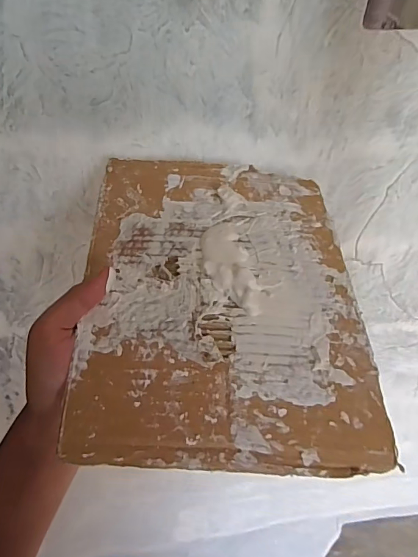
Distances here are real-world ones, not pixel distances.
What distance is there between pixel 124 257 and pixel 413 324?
1.479 ft

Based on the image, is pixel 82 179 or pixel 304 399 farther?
pixel 82 179

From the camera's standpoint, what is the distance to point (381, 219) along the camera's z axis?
49.0 centimetres

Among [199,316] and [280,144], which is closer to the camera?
[199,316]

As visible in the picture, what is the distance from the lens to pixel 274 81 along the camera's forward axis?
37.2 centimetres

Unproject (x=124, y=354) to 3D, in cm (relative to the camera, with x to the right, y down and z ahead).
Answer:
(-5.4, 4.6, 26.8)

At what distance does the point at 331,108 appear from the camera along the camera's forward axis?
1.308 ft

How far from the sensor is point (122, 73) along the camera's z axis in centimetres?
33.4

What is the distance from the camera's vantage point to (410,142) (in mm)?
438

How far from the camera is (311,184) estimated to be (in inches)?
15.04

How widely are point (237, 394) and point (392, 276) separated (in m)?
0.356

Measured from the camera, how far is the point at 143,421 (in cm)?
24.9

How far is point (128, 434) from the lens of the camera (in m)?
0.245

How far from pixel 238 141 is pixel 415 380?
0.482m

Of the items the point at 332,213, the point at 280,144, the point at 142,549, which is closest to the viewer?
the point at 280,144

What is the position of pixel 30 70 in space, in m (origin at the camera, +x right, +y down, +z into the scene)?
(-0.145, -0.169, 0.316)

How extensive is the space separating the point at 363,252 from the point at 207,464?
0.350m

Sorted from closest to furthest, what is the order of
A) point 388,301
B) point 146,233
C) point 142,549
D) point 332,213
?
1. point 146,233
2. point 332,213
3. point 388,301
4. point 142,549

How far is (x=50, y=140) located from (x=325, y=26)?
9.96 inches

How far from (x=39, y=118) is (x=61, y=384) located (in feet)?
0.738

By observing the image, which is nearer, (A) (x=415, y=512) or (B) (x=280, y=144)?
(B) (x=280, y=144)

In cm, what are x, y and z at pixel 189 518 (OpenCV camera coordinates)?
(-4.1, 42.8, 81.4)

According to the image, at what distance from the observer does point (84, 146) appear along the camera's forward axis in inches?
14.35
